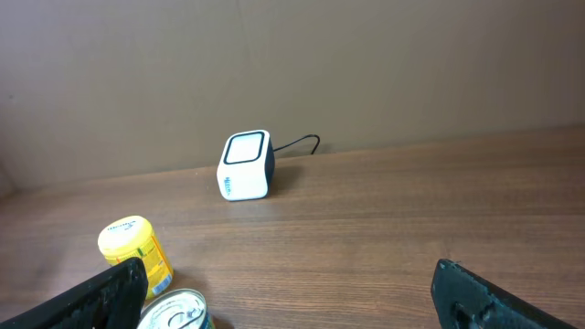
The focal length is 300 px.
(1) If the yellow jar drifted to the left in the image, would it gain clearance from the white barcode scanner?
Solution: yes
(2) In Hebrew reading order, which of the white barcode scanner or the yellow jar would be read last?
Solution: the yellow jar
